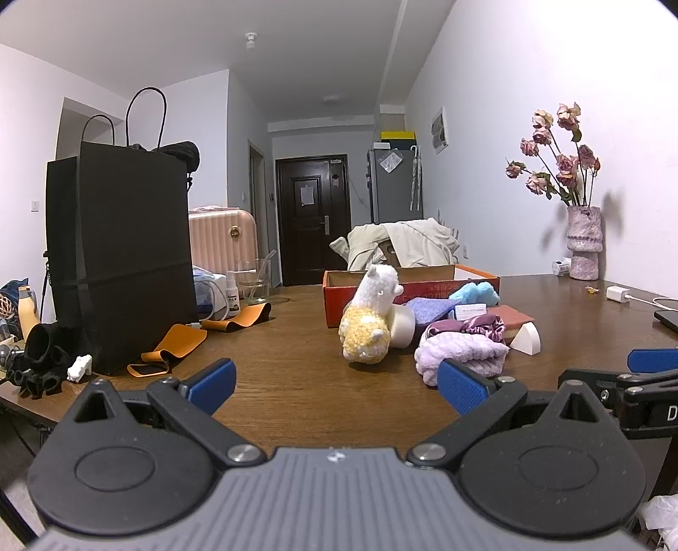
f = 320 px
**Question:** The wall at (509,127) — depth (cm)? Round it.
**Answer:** Approximately 132 centimeters

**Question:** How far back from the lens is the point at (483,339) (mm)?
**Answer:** Approximately 330 millimeters

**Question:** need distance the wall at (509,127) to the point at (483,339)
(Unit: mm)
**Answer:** Approximately 1499 millimeters

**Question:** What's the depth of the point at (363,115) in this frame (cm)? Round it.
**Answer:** Approximately 448 centimeters

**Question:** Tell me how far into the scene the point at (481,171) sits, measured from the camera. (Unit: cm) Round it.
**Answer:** Approximately 177 centimeters

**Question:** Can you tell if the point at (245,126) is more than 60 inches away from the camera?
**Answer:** Yes

